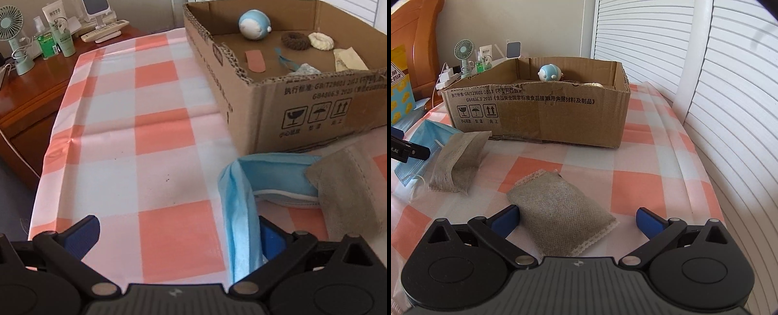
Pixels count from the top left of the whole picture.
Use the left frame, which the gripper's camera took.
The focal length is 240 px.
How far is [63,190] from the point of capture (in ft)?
0.622

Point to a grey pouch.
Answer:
[349,189]

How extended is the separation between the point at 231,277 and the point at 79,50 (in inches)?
24.89

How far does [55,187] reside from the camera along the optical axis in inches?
7.65

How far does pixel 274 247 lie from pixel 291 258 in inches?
1.36

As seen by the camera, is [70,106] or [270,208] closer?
[270,208]

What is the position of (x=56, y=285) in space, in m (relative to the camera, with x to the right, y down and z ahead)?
(-0.038, 0.036, 0.052)

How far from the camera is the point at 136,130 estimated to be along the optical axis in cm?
23.2

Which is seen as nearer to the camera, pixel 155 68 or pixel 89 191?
pixel 89 191

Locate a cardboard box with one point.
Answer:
(339, 112)

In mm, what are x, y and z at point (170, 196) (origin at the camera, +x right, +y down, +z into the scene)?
(-17, 31, 186)

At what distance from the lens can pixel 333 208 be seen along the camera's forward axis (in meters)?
0.145

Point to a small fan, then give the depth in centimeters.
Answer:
[10,28], 43.4 centimeters

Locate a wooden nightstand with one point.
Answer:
(26, 90)

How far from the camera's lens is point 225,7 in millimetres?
314

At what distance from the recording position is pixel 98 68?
0.332 meters

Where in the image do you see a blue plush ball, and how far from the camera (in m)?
(253,23), 0.294 m

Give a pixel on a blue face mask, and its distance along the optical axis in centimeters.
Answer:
(243, 196), 12.6 centimeters

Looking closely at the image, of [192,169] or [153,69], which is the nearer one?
[192,169]

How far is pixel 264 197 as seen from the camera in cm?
16.8

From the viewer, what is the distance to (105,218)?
6.90 inches

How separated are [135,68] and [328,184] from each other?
0.937ft

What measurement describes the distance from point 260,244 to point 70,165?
0.597 ft
